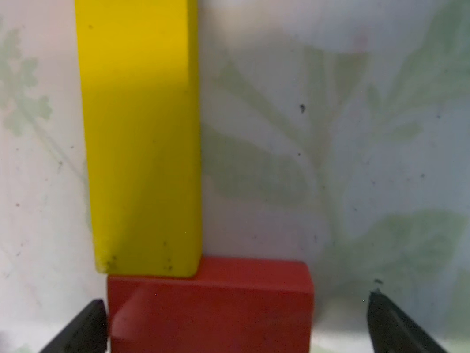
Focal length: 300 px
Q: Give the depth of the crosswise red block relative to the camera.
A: 8.7 centimeters
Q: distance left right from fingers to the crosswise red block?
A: left 0.6 centimeters
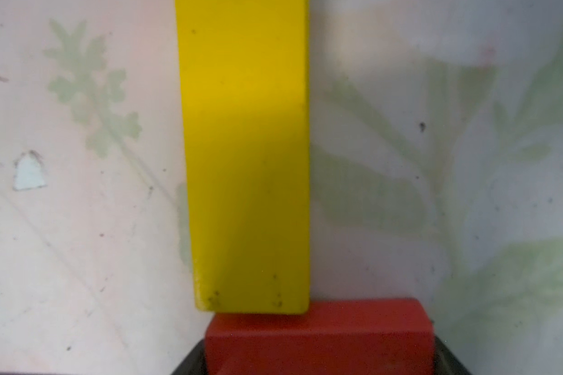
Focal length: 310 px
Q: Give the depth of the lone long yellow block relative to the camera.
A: 7.2 centimeters
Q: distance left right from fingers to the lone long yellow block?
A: left 1.5 centimeters
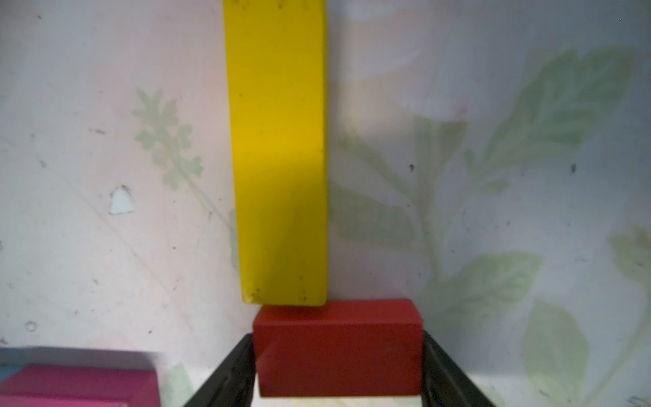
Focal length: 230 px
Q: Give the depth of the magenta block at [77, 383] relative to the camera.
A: 9.8 centimeters
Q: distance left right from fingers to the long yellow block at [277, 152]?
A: left 1.6 centimeters
